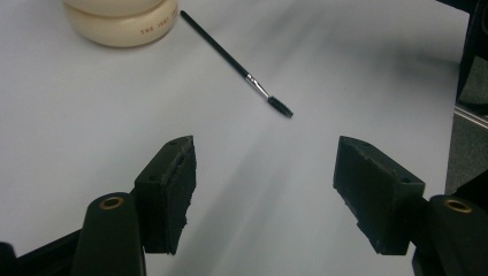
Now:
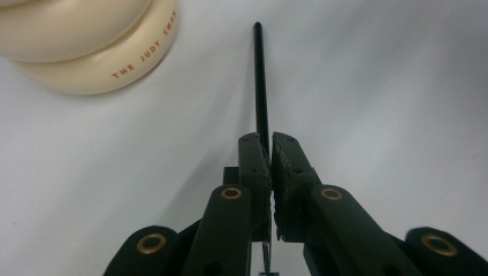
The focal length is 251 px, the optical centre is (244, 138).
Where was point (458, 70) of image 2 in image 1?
[338, 51]
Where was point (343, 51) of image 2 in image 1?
[276, 37]
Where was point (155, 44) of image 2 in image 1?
[166, 19]
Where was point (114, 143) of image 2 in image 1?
[134, 76]
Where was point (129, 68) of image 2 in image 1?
[150, 29]
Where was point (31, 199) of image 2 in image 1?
[74, 105]
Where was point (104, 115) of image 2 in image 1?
[126, 61]
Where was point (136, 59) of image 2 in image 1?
[155, 24]
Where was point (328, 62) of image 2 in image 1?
[268, 42]
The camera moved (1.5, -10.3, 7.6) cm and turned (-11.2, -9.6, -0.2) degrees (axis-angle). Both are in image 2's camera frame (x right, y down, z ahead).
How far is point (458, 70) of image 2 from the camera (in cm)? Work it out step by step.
Match in image 1: (338, 51)
Lens distortion: small
Corrected for the turn = (338, 51) rotated by (11.2, 9.6, 0.2) degrees = (403, -19)
Disparity in y = -19 − 70 = -89 px
Pixels from centre = -19 − 138 = -157 px
Depth = (focal length × move down − pixels from centre × move ahead) / disparity = (251 × (-10.3) − (-157) × 7.6) / (-89) = (-2585.3 − (-1193.2)) / (-89) = -1392.1 / (-89) = 15.6 cm
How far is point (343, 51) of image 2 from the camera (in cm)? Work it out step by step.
Match in image 1: (276, 37)
Lens distortion: small
Corrected for the turn = (276, 37) rotated by (11.2, 9.6, 0.2) degrees = (327, -31)
Disparity in y = -31 − 51 = -82 px
Pixels from centre = -31 − 138 = -169 px
Depth = (focal length × move down − pixels from centre × move ahead) / disparity = (251 × (-10.3) − (-169) × 7.6) / (-82) = (-2585.3 − (-1284.4)) / (-82) = -1300.9 / (-82) = 15.9 cm
